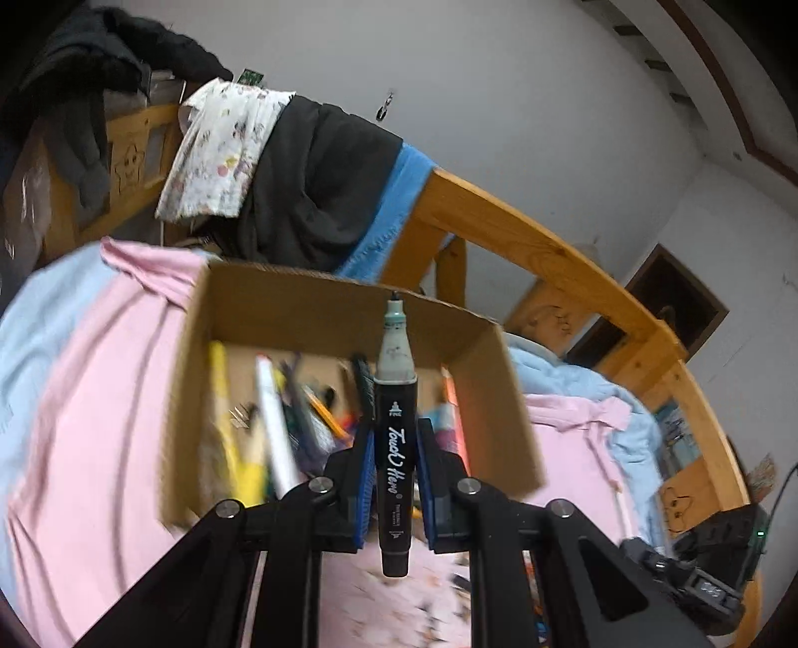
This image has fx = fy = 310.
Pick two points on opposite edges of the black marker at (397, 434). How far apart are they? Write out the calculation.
Actual size ≈ 1.5 cm
Opposite edges: (374, 434), (415, 434)
Size in pixels = 415 − 374 = 41 px
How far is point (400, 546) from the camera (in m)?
0.12
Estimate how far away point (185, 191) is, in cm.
49.2
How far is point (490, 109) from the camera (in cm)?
133.8
